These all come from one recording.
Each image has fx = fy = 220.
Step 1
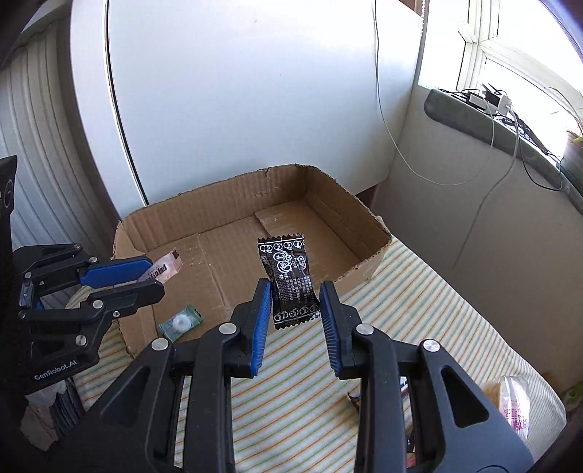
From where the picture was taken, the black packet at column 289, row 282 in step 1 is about 0.118 m away.
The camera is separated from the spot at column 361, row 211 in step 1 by 0.241 m.
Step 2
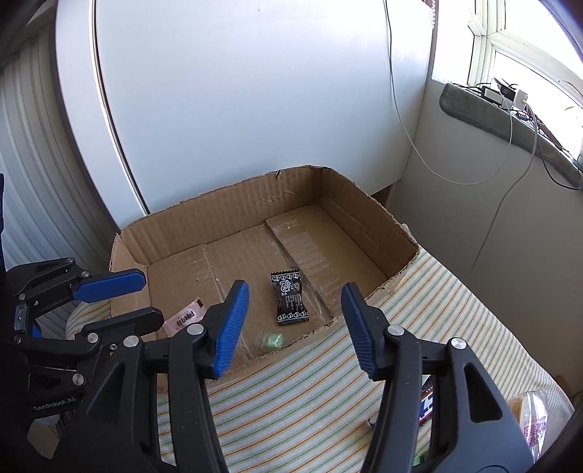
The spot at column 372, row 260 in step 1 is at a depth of 0.191 m.
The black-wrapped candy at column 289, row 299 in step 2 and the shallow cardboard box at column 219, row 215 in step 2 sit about 0.122 m from each other.
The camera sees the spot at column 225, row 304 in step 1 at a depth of 0.208 m.
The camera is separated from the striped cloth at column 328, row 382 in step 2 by 0.154 m.
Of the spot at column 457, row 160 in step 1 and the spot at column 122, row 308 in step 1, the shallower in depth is the spot at column 122, row 308 in step 1.
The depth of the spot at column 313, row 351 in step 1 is 0.186 m.
